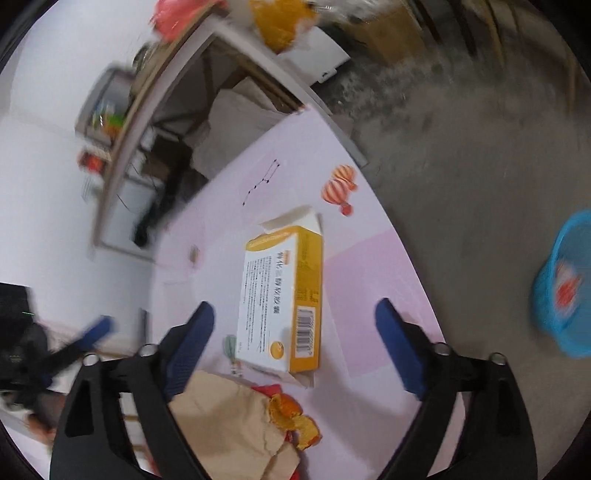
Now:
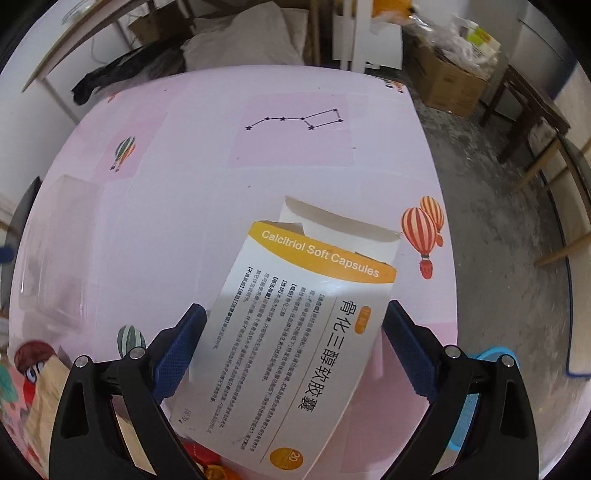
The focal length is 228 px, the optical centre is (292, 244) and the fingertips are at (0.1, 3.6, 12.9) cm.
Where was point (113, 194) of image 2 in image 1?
[198, 279]
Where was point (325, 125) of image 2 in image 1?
[273, 174]
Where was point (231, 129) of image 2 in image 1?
[237, 210]
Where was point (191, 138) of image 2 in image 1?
[222, 227]
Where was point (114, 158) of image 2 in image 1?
[190, 262]
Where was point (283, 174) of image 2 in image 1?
[265, 216]
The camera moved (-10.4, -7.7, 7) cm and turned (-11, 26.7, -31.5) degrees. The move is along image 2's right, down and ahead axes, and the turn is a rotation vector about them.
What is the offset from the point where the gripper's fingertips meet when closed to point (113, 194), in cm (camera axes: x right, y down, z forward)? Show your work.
Match in image 1: (198, 279)
Lens distortion: too large to triangulate
Estimated depth ~ 16.8 cm
Right of the camera ~ -17.6 cm
Down from the camera ~ -4.9 cm
Offset = (right, down, depth) - fingertips = (-17.6, -4.9, 16.8) - (0.1, 3.6, 12.9) = (-17.7, -8.5, 3.9) cm
Is that point where the fingertips would close? no
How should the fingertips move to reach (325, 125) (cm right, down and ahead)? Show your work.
Match in image 1: (273, 174)
Lens distortion: large, but it has little effect on this depth
With the camera's turn undone = (273, 174) rotated by (11, -26.7, 31.5) degrees = (217, 80)
Shift in x = 217 - 325 = -108 px
Pixels from centre = 217 - 292 = -75 px
Depth = (focal length * move right - pixels from centre * move ahead) / shift = (228 * (-10.4) - (-75) * 7) / (-108) = (-2371.2 - (-525)) / (-108) = -1846.2 / (-108) = 17.1 cm
Right of the camera ~ 2.7 cm
Down from the camera ~ -10.0 cm
Offset = (right, down, depth) - fingertips = (2.7, -10.0, 17.1) - (0.1, 3.6, 12.9) = (2.6, -13.6, 4.2) cm
Is that point where the fingertips would close? no
